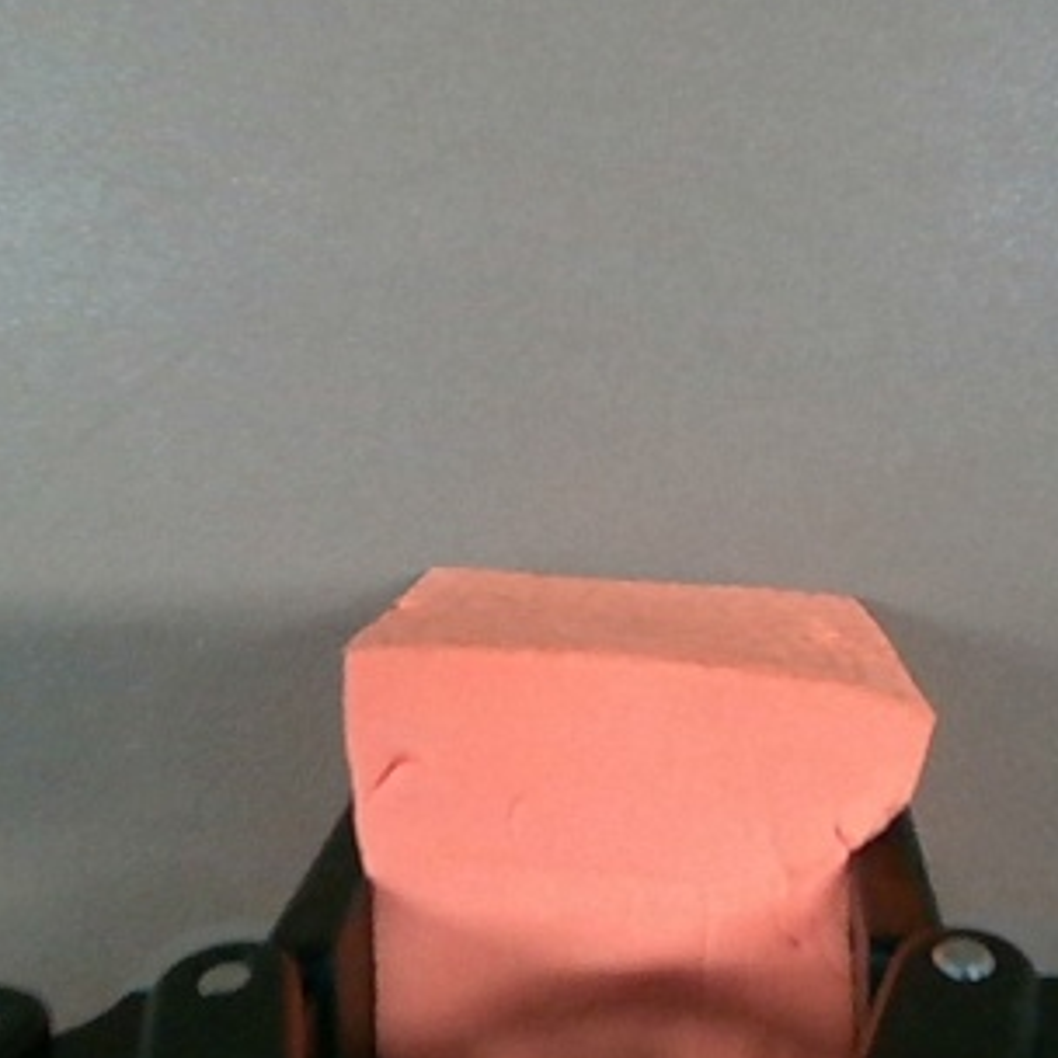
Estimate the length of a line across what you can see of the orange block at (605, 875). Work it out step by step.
Actual size: about 4.7 cm
Edges: (370, 875), (843, 875)
Size in the image = 843 - 370 = 473 px
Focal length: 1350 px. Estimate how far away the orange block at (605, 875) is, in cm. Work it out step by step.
Depth = focal length * actual size / size in the image = 1350 * 4.7 / 473 = 13.4 cm
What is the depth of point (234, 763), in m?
0.20
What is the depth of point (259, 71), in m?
0.20
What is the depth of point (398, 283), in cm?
19.9
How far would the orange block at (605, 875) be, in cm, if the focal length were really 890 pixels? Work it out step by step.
Depth = focal length * actual size / size in the image = 890 * 4.7 / 473 = 8.8 cm
